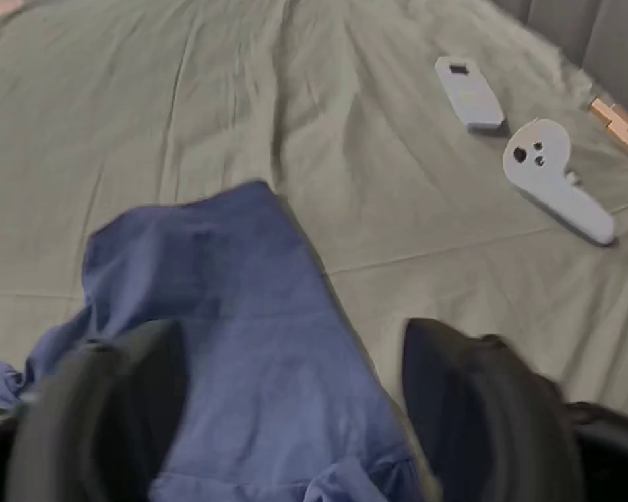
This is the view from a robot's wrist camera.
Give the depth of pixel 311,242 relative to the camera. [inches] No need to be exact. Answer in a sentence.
The z-distance from the camera to pixel 311,242 is 11 in.
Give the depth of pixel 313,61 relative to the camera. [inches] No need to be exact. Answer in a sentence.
The z-distance from the camera to pixel 313,61 is 17 in.
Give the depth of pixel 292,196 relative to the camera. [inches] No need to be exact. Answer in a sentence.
The z-distance from the camera to pixel 292,196 is 11 in.
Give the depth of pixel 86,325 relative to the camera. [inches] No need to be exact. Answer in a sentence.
The z-distance from the camera to pixel 86,325 is 8 in.
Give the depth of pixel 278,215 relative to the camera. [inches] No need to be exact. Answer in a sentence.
The z-distance from the camera to pixel 278,215 is 11 in.
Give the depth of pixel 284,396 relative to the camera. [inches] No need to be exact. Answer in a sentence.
The z-distance from the camera to pixel 284,396 is 8 in.
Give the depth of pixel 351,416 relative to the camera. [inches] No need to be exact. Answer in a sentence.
The camera sees pixel 351,416 at a depth of 8 in.
